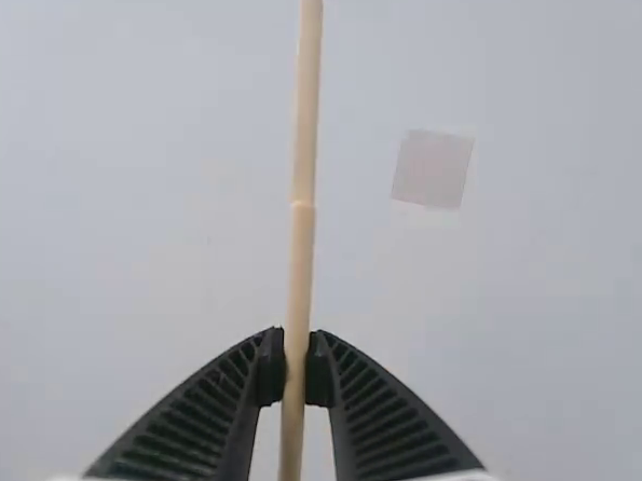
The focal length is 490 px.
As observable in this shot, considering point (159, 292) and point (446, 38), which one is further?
point (159, 292)

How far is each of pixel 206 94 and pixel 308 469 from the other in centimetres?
34.0

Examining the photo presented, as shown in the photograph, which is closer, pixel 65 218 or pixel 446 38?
pixel 446 38

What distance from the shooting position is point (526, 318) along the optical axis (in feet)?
1.253

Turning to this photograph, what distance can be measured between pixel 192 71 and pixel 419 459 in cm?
39.9

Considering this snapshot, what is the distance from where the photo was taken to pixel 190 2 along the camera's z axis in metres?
0.409

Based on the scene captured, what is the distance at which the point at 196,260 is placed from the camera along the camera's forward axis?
436 mm

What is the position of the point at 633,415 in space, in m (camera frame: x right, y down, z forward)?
(0.243, 0.136, 0.371)

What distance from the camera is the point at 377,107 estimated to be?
388 millimetres

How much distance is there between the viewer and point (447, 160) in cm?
38.2

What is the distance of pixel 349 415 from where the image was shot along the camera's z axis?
0.313 feet

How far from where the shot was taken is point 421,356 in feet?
1.321

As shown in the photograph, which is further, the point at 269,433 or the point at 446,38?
the point at 269,433

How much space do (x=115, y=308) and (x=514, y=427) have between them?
36.5 cm

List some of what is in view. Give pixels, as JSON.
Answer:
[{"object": "chopstick", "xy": [303, 147]}]

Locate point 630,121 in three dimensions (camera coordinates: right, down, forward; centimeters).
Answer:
(22.5, -8.7, 35.1)

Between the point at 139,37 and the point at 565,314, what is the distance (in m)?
0.417

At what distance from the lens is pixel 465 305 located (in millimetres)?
391
